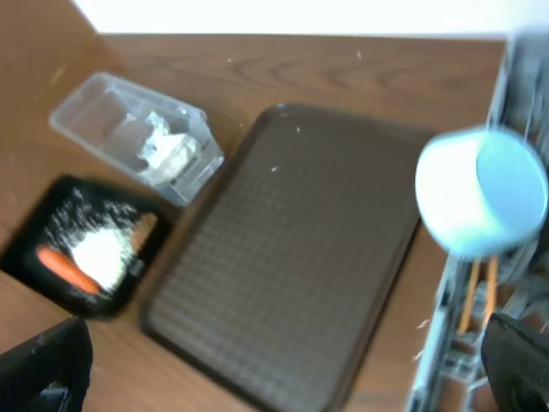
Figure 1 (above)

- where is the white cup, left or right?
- right
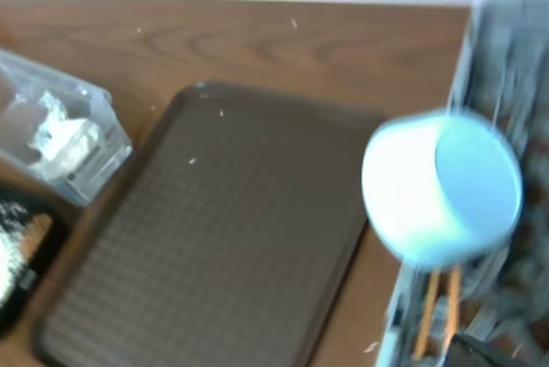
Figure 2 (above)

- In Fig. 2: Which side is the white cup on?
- right
